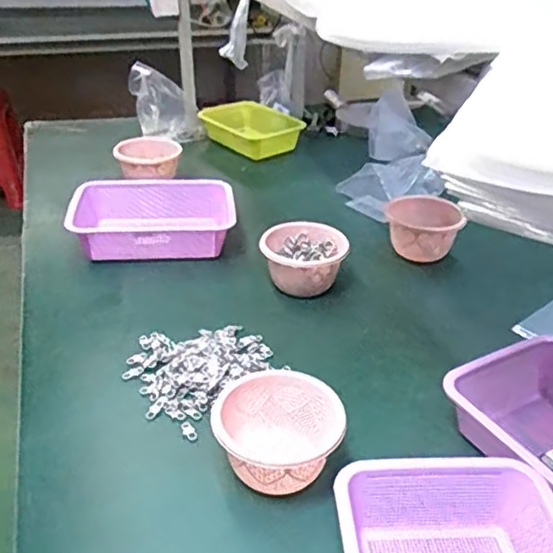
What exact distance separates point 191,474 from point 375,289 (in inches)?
18.97

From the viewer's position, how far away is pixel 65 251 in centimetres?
113.6

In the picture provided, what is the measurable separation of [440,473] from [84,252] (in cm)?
70.7

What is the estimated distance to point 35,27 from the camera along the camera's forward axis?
5.888ft

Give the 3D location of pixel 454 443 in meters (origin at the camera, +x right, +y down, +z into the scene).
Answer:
(0.228, 0.214, 0.792)

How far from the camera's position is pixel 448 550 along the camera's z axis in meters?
0.64

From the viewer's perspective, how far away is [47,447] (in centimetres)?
75.1

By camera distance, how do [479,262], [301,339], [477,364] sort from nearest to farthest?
[477,364] < [301,339] < [479,262]

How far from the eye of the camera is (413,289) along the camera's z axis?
106.0cm

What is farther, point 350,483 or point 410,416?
point 410,416

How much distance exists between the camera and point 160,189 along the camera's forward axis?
115.6cm

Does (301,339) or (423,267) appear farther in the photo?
(423,267)

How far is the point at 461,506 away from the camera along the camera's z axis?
65.8cm

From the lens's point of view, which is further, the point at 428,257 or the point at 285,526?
the point at 428,257

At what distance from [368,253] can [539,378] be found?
419mm

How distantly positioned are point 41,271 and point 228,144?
0.60 metres

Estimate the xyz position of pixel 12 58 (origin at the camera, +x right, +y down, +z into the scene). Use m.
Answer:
(-0.768, -0.635, 1.855)

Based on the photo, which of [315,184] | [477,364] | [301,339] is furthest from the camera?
[315,184]

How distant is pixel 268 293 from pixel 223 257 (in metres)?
0.14

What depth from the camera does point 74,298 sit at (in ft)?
3.27

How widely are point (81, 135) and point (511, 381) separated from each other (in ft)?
3.66

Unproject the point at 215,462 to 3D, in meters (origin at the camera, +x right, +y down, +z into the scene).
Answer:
(-0.073, 0.222, 0.743)

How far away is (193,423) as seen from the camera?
787 millimetres
